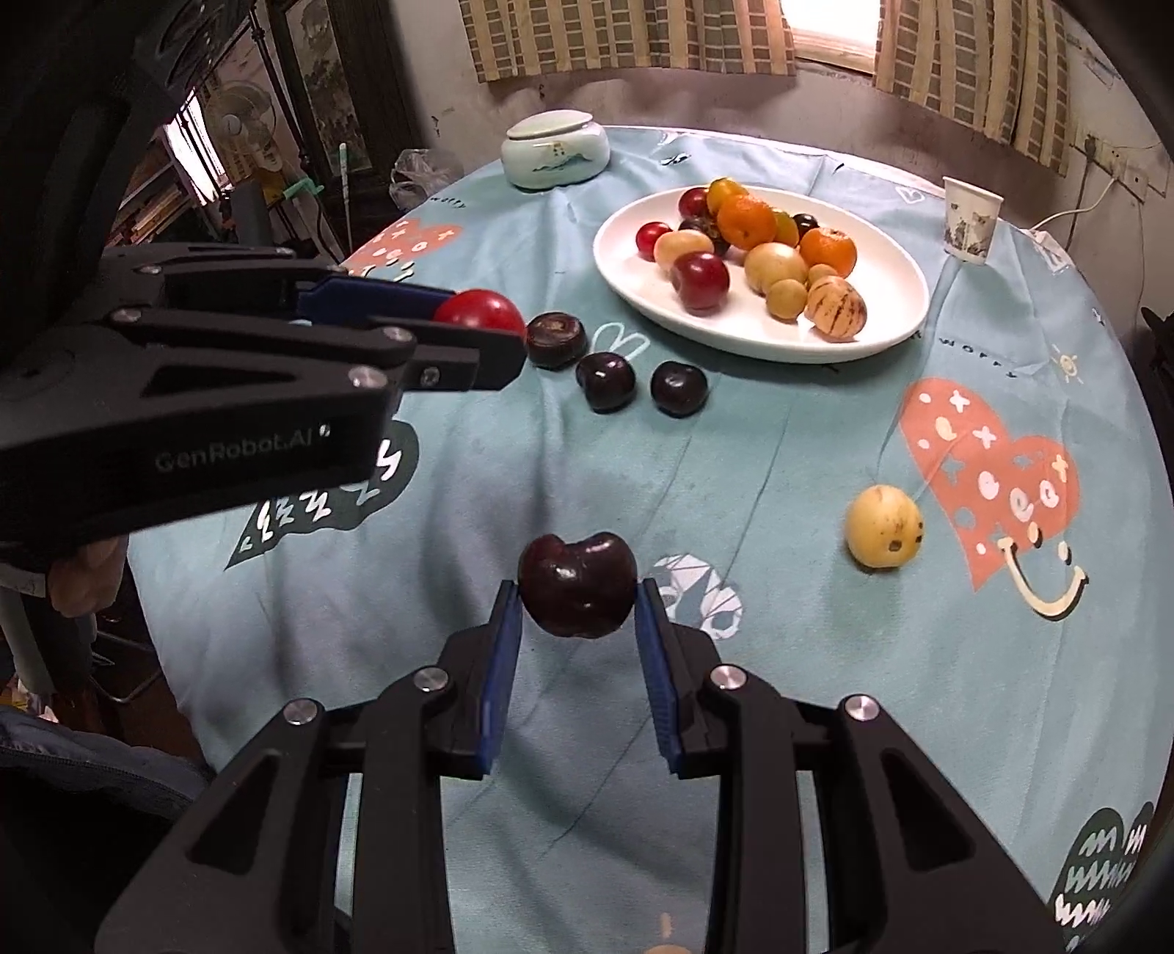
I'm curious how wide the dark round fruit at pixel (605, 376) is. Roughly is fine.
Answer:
3 cm.
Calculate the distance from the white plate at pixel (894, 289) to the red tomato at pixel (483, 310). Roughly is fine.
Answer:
31 cm.
